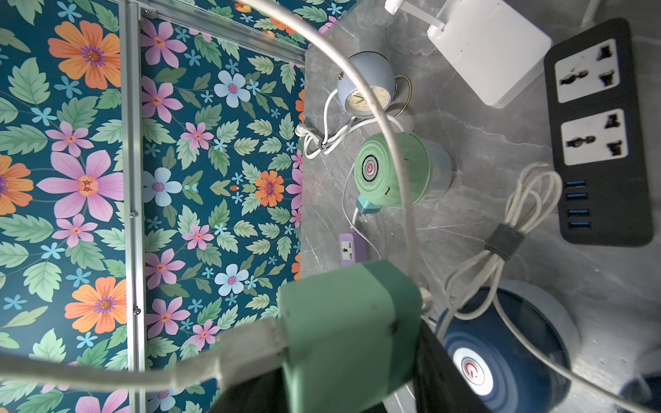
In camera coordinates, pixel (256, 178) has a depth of 0.698 metres.
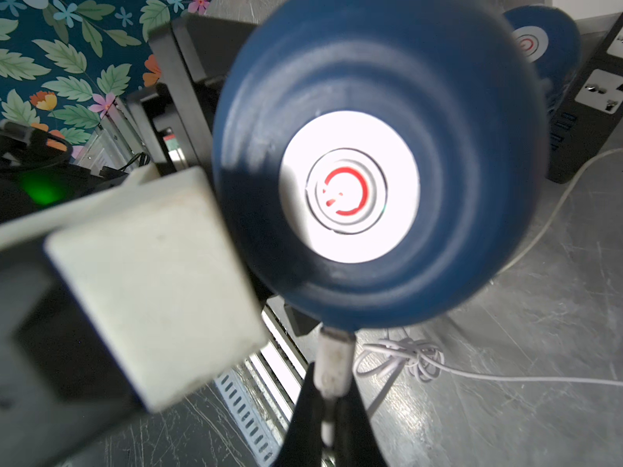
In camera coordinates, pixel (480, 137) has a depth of 0.048 metres.
